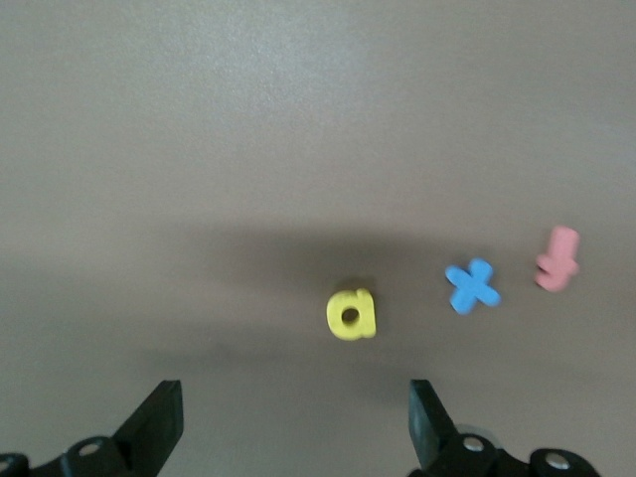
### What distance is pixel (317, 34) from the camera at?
Roughly 7.0 inches from the viewpoint.

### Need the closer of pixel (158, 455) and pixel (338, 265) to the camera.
Pixel (158, 455) is nearer.

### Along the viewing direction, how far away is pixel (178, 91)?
I'd estimate 7.1 inches.

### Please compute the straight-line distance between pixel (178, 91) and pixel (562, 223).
roughly 8.1 inches

